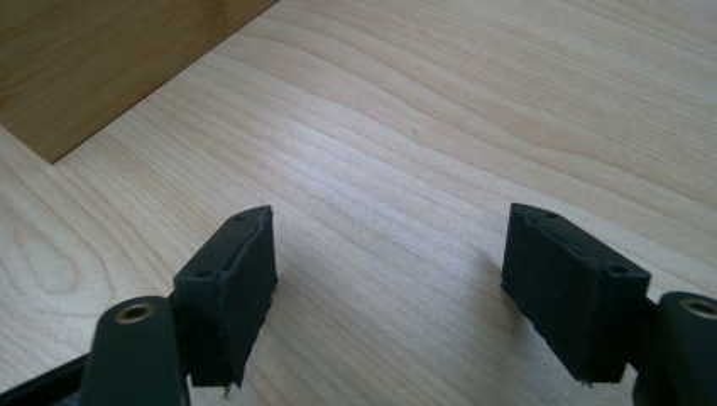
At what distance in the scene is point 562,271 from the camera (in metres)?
0.071

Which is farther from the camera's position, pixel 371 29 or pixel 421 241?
pixel 371 29

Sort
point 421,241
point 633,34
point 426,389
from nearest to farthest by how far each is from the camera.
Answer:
1. point 426,389
2. point 421,241
3. point 633,34

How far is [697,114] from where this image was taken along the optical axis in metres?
0.136

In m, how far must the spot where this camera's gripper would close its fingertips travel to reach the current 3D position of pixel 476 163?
0.040

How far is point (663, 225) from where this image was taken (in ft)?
0.370

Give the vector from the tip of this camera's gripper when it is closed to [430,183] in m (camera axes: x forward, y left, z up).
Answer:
(0.009, -0.015, 0.013)

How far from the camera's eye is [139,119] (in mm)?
137

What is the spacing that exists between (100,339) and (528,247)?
8.0cm

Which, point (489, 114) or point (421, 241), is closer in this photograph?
point (421, 241)

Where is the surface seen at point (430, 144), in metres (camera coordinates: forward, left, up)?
(0.130, -0.026, 0.021)

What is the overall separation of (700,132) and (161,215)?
0.189 meters

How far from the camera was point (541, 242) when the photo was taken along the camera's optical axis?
0.252ft

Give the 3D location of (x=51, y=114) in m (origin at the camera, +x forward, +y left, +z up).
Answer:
(0.118, 0.099, 0.029)

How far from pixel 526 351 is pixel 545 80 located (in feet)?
0.348

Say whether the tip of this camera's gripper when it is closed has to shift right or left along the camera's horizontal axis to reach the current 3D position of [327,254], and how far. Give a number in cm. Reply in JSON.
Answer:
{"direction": "left", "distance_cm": 1.8}

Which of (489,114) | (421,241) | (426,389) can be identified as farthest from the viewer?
(489,114)

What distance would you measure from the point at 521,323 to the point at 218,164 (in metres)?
0.106

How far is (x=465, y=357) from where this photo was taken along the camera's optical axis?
9.4 cm

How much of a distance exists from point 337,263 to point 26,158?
0.116 m

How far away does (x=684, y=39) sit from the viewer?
6.24 inches

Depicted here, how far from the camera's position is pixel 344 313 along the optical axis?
100 millimetres

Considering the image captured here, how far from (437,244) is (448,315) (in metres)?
0.021

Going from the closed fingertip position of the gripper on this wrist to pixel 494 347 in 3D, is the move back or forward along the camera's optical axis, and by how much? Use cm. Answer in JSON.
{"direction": "back", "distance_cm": 1.7}

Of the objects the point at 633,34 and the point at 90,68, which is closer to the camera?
the point at 90,68

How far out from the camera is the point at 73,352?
0.095 metres

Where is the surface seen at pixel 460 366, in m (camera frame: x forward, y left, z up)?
(0.093, -0.026, -0.042)
